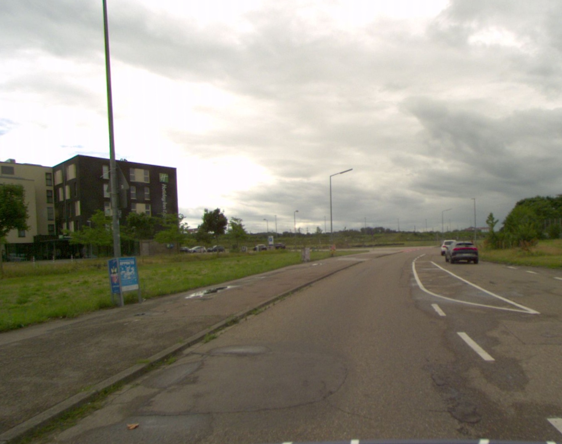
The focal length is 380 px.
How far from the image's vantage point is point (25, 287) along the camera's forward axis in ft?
62.0

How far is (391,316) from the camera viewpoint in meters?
8.27

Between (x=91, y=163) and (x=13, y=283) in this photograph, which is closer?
(x=13, y=283)

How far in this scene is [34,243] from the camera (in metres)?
72.8

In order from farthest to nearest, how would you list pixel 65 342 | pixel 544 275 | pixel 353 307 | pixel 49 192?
1. pixel 49 192
2. pixel 544 275
3. pixel 353 307
4. pixel 65 342

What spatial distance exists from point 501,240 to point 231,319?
31.8 metres

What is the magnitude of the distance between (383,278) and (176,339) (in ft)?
37.3

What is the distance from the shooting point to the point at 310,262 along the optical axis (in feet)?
93.1

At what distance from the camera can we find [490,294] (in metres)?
10.6

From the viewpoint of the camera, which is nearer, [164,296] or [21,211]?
[164,296]

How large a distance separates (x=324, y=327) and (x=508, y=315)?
4.08 m

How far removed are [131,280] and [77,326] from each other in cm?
214

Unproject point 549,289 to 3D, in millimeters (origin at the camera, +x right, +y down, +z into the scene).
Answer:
(8728, 2156, 10879)

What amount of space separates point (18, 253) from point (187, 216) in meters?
33.0

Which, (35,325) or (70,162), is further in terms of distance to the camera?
(70,162)

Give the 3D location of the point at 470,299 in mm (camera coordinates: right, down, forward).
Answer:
(5466, 2201, 9995)

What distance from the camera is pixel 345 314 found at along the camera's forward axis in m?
8.79

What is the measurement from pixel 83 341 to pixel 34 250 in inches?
2939

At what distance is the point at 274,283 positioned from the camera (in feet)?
51.9

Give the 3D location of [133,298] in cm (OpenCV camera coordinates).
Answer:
(-387, 213, 1141)

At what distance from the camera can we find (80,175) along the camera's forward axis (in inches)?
2651

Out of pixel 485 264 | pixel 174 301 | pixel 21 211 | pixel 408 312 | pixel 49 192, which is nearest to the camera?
pixel 408 312

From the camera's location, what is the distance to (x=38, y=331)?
8654 millimetres
